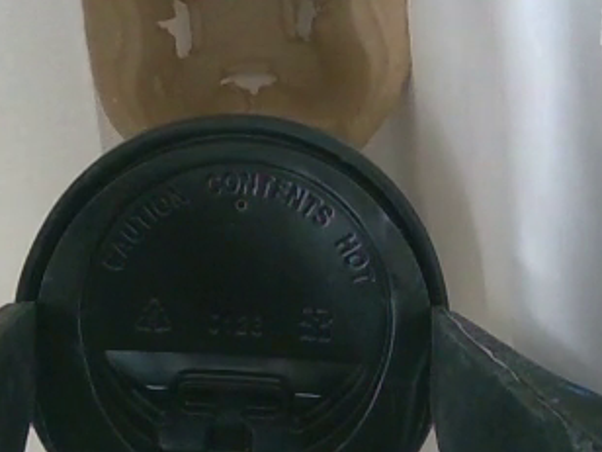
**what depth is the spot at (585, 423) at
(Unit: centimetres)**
9.0

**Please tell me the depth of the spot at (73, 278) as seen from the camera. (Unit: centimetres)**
14.2

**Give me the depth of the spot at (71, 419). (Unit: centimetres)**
14.1

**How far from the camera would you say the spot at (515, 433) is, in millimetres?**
102

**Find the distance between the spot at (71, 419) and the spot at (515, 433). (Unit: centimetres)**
8.2

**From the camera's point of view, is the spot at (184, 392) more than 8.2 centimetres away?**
yes

